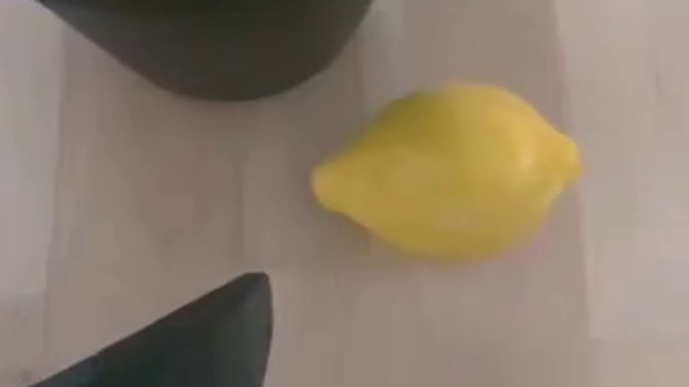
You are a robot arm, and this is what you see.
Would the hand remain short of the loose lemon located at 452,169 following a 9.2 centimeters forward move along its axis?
No.
